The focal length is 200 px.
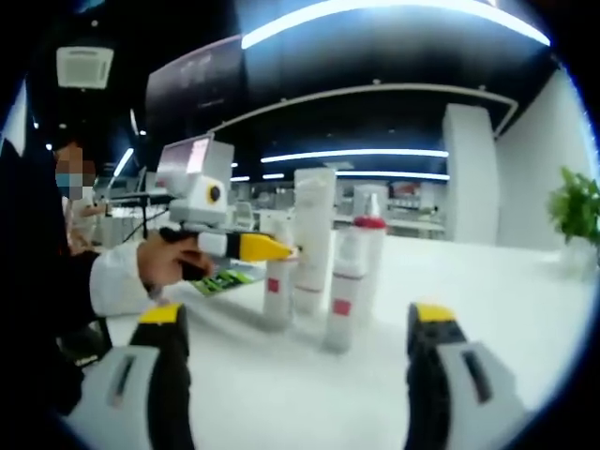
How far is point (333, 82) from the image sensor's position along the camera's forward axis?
235.6cm

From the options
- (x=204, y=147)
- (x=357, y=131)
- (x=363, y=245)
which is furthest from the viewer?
(x=357, y=131)

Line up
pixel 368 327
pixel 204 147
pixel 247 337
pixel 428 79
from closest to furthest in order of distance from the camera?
pixel 247 337
pixel 368 327
pixel 204 147
pixel 428 79

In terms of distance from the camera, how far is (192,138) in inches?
28.85

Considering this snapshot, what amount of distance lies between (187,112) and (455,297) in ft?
3.472

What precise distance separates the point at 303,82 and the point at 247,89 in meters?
0.967

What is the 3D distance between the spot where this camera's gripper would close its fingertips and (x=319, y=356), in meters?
0.086

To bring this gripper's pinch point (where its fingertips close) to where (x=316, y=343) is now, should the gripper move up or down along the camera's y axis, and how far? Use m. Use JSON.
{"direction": "down", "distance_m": 0.076}

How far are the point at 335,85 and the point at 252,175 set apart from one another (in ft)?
11.399

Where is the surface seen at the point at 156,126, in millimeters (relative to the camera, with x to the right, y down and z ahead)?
(-704, -477, 694)

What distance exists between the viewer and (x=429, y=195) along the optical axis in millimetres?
4608

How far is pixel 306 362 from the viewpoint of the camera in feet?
0.504

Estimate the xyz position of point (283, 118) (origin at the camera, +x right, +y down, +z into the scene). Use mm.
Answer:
(-320, -2228, 3789)

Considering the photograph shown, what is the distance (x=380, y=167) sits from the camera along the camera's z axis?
503.9cm

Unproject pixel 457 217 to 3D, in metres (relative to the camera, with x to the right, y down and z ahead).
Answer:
(2.137, -0.074, 2.016)

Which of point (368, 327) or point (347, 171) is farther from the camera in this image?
point (347, 171)

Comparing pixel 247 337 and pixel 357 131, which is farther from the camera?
pixel 357 131

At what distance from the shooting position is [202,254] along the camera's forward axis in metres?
0.234

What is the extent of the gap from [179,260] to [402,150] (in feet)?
16.781

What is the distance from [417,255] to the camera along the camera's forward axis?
0.592 meters

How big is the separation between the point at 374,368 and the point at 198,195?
27.9cm

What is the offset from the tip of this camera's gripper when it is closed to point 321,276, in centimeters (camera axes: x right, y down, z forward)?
(1.7, 1.3, 11.6)

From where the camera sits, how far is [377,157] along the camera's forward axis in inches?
192.85

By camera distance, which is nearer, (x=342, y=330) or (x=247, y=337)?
(x=342, y=330)

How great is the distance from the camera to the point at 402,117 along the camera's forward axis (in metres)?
2.893

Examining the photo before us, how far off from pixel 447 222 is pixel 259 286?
320.9 centimetres

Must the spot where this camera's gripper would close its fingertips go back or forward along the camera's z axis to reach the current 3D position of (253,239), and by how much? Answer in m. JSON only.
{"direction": "forward", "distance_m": 0.063}
